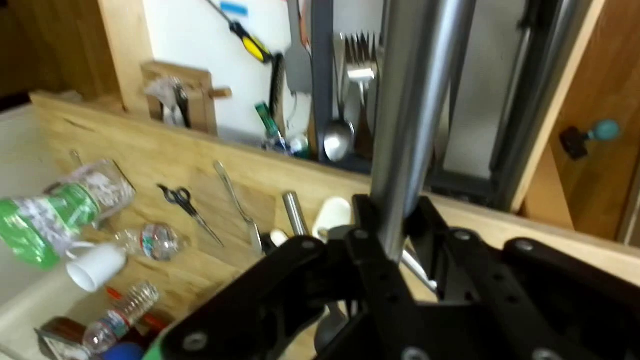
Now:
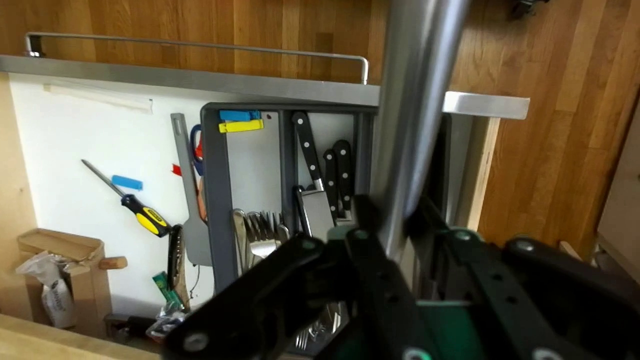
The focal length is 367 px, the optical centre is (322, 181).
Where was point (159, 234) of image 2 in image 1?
[263, 60]
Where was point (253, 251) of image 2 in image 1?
[350, 76]
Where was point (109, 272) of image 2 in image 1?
[215, 102]
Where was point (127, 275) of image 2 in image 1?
[231, 105]
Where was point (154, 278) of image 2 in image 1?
[256, 107]
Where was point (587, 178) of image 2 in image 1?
out of view
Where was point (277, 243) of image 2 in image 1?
[373, 67]
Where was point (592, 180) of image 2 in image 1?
out of view
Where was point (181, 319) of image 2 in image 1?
[280, 141]
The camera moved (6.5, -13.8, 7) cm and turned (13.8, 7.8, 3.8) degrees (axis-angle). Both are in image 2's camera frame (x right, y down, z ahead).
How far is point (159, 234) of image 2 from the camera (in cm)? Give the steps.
Same point in image 1: (263, 60)
Lens distortion: small
Without the rotation = (263, 60) rotated by (-13.8, -7.8, -3.8) degrees = (209, 156)
Disparity in y = 156 − 234 = -78 px
Pixels from centre = 156 − 181 = -25 px
Depth = (focal length × move down − pixels from centre × move ahead) ÷ disparity = (367 × (-13.8) − (-25) × 7) ÷ (-78) = (-5064.6 − (-175)) ÷ (-78) = -4889.6 ÷ (-78) = 62.7 cm
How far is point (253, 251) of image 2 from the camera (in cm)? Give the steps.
Same point in image 1: (350, 76)
Lens distortion: small
Without the rotation = (350, 76) rotated by (-13.8, -7.8, -3.8) degrees = (296, 167)
Disparity in y = 167 − 251 = -84 px
Pixels from centre = 167 − 181 = -14 px
Depth = (focal length × move down − pixels from centre × move ahead) ÷ disparity = (367 × (-13.8) − (-14) × 7) ÷ (-84) = (-5064.6 − (-98)) ÷ (-84) = -4966.6 ÷ (-84) = 59.1 cm
